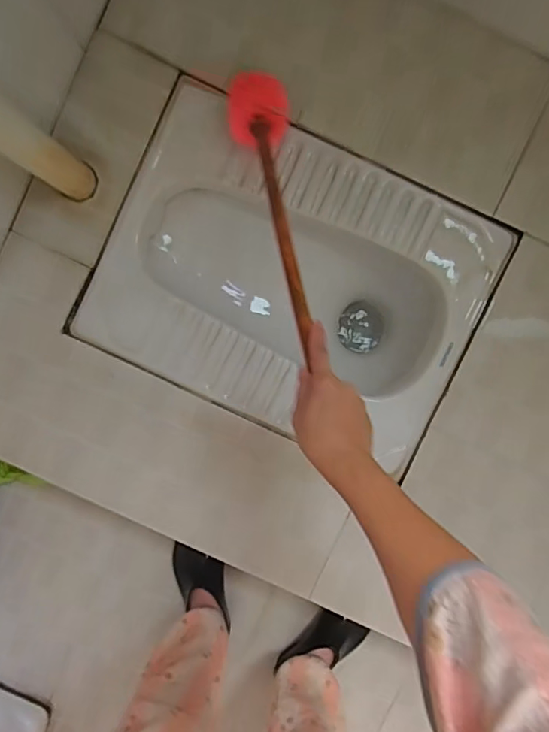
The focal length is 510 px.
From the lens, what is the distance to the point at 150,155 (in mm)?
720

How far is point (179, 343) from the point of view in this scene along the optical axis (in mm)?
732

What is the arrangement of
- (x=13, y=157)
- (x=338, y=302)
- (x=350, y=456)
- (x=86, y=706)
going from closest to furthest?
(x=350, y=456) → (x=13, y=157) → (x=338, y=302) → (x=86, y=706)

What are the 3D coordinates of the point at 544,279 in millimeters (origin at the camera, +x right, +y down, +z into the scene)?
(374, -121, 714)

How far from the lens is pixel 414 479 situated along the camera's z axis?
2.404 ft

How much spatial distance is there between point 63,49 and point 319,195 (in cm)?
37.7

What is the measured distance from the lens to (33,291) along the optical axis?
0.717 meters

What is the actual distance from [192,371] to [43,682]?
2.379 ft

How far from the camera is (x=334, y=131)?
2.342ft

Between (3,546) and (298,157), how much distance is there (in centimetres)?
87.2

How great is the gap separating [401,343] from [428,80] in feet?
1.218

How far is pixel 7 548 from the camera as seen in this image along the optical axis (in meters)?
0.969

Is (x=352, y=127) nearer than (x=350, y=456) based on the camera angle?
No

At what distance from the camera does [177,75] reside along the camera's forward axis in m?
0.711

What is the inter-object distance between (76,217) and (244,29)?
342 millimetres

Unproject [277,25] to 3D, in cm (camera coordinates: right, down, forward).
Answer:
(0.4, -45.9, 69.3)

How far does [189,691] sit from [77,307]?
1.837 feet

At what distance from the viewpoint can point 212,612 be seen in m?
0.882

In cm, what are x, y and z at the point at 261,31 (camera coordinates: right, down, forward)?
(-1.8, -45.2, 69.5)

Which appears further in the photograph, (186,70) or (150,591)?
(150,591)

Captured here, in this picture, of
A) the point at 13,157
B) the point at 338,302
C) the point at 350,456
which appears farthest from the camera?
the point at 338,302

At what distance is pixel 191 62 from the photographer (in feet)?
2.323

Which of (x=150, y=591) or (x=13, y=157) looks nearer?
(x=13, y=157)
